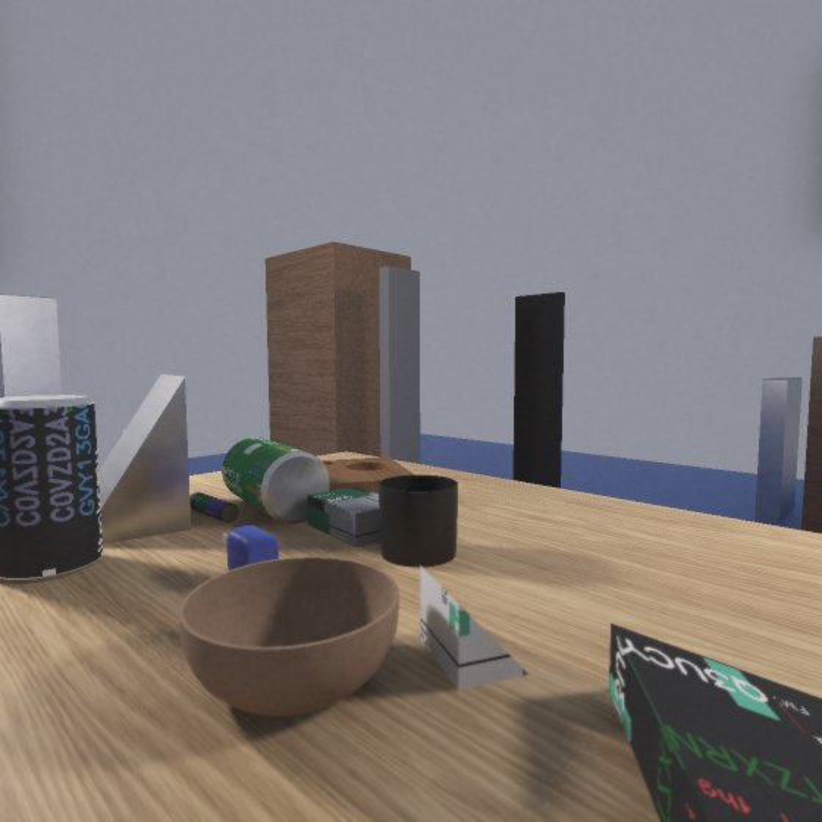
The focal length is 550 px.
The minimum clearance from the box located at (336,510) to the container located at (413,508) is 1.1 cm.
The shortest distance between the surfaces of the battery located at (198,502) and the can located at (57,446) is 10.0 cm.
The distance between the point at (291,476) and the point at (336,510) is 6.2 cm.
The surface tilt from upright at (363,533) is 0°.
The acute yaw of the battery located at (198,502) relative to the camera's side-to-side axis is 43°.
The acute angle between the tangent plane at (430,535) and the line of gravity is 2°.
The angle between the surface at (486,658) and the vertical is 0°.
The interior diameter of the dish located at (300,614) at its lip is 9.4 cm.
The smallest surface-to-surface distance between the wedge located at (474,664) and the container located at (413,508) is 9.4 cm.
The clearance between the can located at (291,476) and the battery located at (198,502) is 1.3 cm.
